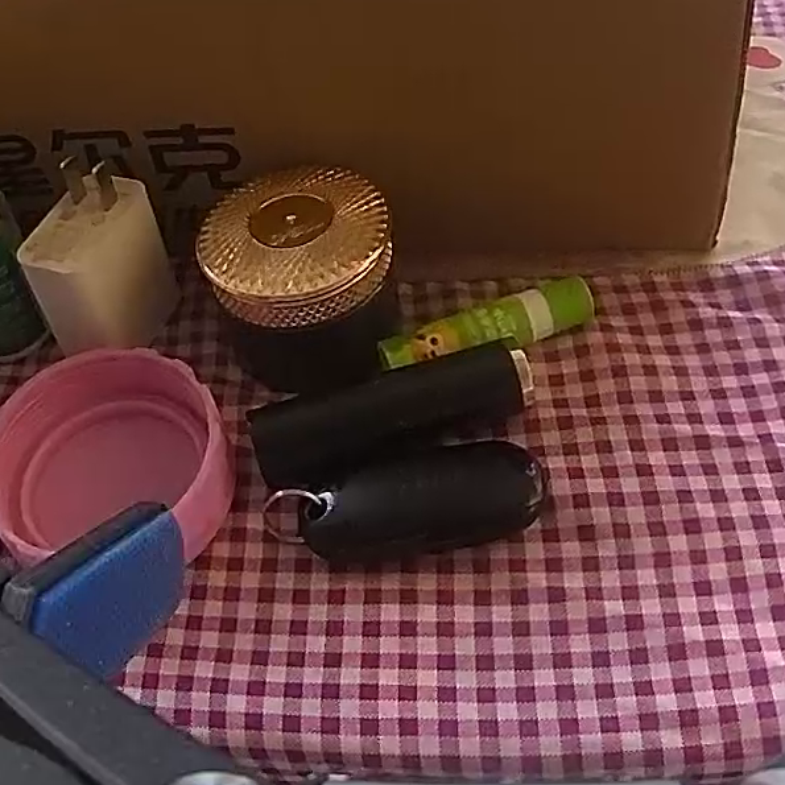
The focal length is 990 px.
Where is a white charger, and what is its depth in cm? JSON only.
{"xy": [95, 261], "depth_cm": 26.5}
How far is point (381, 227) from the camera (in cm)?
27.1
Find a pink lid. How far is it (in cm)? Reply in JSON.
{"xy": [116, 428], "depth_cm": 26.9}
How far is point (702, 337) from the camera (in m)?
0.29
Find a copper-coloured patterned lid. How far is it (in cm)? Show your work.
Position in the image: (293, 250)
Endpoints: (201, 267), (389, 228)
Apparent size = √((389 - 201)² + (267 - 228)²) = 192 px
True size ≈ 5.3 cm
Distance = focal length · true size / apparent size = 990 · 5.3 / 192 = 27.3 cm
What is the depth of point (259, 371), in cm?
28.2
